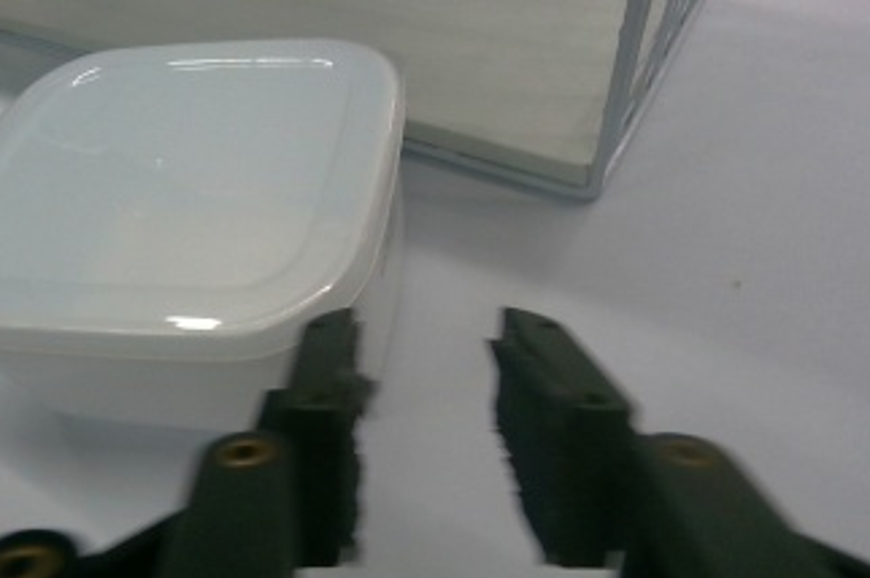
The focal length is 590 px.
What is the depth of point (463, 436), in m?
0.172
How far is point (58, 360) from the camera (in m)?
0.150
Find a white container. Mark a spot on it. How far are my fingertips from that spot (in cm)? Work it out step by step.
Where the fingertips would meet: pixel (423, 357), depth ≈ 11.2 cm
White container: pixel (166, 214), depth ≈ 14.9 cm
Forward = object depth - fingertip depth = 14.9 - 11.2 = 3.7 cm
Right of the fingertips ≈ -6.2 cm
Down from the fingertips ≈ -3.4 cm
Straight-line distance = sqrt(forward^2 + right^2 + down^2) = sqrt(3.7^2 + (-6.2)^2 + (-3.4)^2) = 8.0 cm
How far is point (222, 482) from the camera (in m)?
0.064
